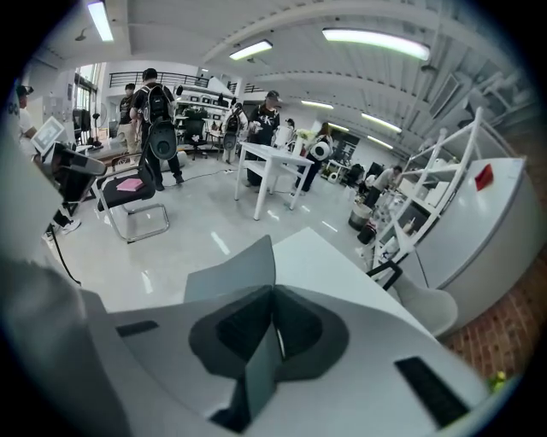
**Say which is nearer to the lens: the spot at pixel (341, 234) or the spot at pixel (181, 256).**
the spot at pixel (181, 256)

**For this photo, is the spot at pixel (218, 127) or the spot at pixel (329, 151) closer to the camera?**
the spot at pixel (329, 151)

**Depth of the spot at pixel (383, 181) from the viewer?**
Around 2.49 meters.

